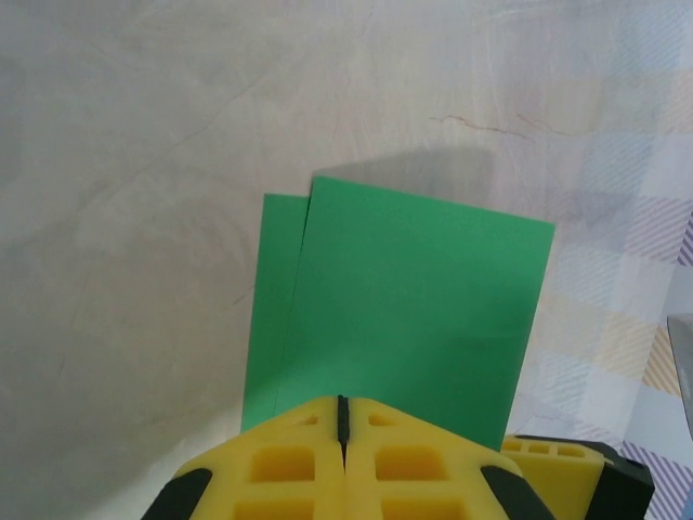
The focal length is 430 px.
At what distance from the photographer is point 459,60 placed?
0.410ft

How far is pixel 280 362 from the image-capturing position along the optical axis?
0.103 meters

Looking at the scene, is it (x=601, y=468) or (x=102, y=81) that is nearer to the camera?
(x=102, y=81)

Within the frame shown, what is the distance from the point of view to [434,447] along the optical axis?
0.228ft

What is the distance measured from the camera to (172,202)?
0.076 meters

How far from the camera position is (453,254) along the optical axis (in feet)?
0.356

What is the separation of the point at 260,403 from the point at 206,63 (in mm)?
74

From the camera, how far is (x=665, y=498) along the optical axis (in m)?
0.575

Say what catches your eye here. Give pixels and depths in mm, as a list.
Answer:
- marbled table (131, 163): 70 mm

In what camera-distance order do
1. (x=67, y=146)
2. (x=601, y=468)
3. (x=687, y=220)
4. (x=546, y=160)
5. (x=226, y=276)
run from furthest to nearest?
(x=687, y=220) > (x=546, y=160) > (x=601, y=468) > (x=226, y=276) > (x=67, y=146)

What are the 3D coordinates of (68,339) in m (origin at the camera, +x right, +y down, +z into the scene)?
(-0.045, 0.013, 0.069)

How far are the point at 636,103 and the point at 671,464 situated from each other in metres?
0.552

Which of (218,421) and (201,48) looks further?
(218,421)

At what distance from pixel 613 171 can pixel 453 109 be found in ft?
0.603

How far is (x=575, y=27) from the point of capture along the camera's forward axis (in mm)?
175

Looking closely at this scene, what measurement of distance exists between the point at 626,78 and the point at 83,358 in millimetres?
287

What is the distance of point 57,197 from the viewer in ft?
0.209

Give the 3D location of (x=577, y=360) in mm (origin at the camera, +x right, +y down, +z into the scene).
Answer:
(169, 70, 300)
